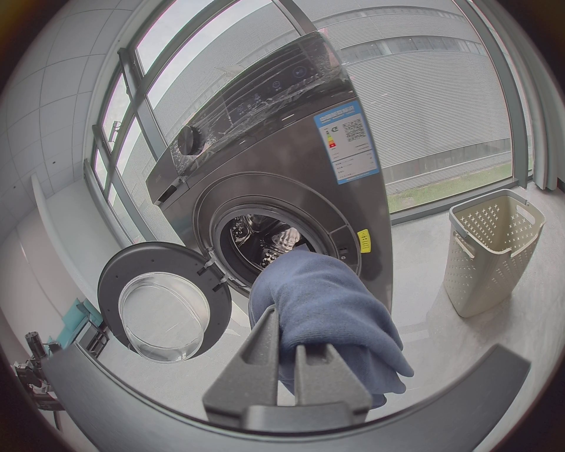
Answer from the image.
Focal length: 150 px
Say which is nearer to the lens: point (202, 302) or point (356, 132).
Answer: point (356, 132)
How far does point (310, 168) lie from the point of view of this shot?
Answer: approx. 9.0 inches
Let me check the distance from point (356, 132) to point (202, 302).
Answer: approx. 22.4 inches
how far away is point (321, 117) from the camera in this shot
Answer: approx. 7.2 inches
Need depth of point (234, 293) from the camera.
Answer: approx. 21.2 inches
